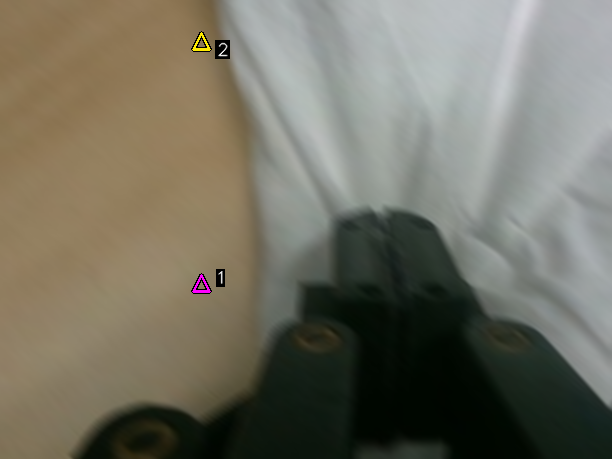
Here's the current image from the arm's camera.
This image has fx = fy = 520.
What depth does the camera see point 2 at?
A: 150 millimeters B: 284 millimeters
A
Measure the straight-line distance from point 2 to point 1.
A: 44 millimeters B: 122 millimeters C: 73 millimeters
C
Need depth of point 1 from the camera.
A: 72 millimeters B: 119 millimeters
B
